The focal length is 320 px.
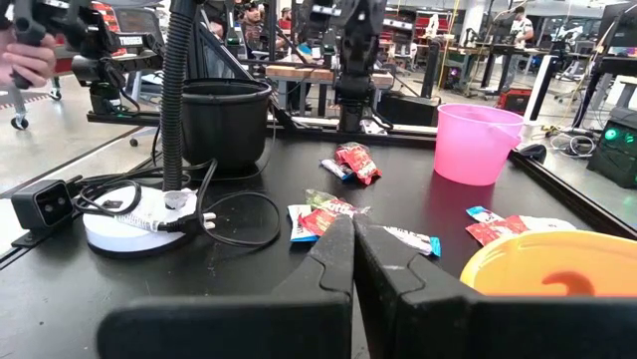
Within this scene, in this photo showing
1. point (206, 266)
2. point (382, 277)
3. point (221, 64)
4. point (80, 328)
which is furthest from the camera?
point (221, 64)

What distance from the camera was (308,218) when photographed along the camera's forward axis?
0.402 m

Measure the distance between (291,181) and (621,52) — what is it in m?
4.324

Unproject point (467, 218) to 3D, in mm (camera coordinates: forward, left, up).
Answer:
(464, -215, -61)

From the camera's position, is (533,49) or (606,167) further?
(533,49)

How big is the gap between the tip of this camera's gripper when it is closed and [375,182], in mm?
455

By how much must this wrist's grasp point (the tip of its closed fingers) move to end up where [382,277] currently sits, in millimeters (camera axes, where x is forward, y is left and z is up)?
(-41, -3, -3)

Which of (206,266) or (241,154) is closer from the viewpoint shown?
(206,266)

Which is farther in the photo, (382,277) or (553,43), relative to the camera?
(553,43)

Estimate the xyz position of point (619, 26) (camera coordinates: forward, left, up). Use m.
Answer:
(3.105, -2.910, 1.439)

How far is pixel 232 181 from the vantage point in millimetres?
525

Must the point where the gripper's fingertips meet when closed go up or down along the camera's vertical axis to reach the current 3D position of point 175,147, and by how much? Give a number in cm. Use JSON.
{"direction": "up", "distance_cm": 5.1}

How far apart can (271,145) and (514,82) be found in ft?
18.990

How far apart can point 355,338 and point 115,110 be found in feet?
2.818

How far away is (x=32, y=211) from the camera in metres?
0.360

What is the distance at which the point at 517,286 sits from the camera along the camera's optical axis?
0.193 metres

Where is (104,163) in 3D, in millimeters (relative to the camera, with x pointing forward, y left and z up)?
(570, 379, 23)

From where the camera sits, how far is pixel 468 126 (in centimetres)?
52.7

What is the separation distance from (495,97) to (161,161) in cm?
583.3

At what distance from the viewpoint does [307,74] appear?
2299 millimetres

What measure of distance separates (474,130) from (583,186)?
301.3 centimetres

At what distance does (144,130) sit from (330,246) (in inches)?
33.36

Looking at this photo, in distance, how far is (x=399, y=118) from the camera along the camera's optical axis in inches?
113.71

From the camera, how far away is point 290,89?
252.4cm

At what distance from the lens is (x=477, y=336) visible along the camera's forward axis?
36mm

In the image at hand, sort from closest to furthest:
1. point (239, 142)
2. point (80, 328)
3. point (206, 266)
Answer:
1. point (80, 328)
2. point (206, 266)
3. point (239, 142)

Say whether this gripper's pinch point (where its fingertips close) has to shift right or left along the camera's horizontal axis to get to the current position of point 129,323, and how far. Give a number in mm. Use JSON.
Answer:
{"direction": "left", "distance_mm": 31}
